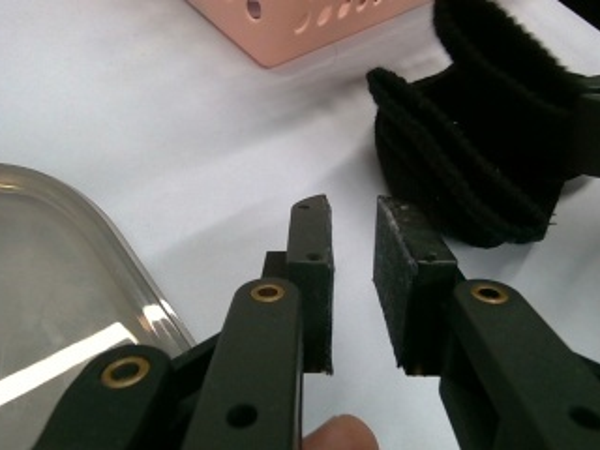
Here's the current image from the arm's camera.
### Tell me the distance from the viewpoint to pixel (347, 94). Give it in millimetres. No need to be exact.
188 millimetres

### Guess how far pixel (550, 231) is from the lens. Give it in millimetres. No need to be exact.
182 millimetres

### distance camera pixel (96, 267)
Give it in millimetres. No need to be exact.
111 millimetres

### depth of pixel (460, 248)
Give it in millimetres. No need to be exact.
158 millimetres

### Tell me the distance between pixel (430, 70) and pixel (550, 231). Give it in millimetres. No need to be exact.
106 millimetres

